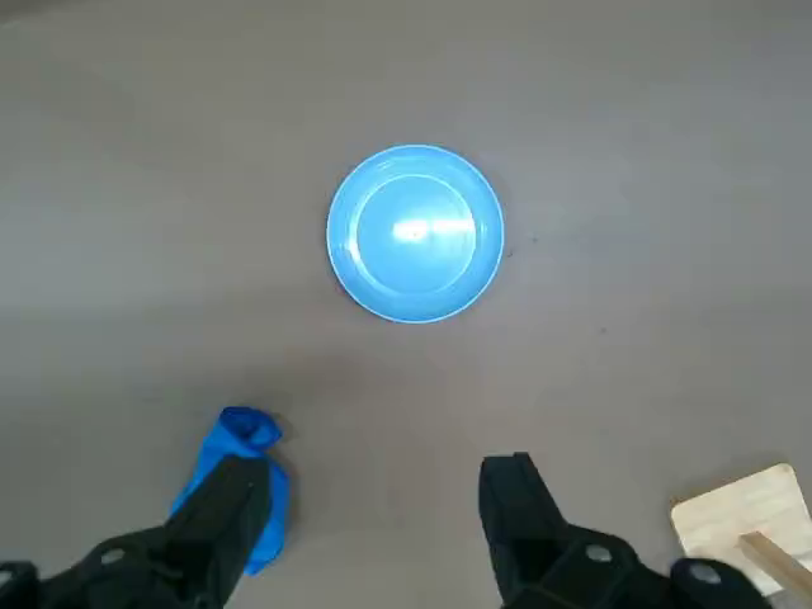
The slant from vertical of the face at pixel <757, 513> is 89°.
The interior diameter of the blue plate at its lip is 7.3 inches.
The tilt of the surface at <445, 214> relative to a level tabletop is 1°.
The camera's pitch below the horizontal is 84°.
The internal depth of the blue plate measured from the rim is 0.6 inches.
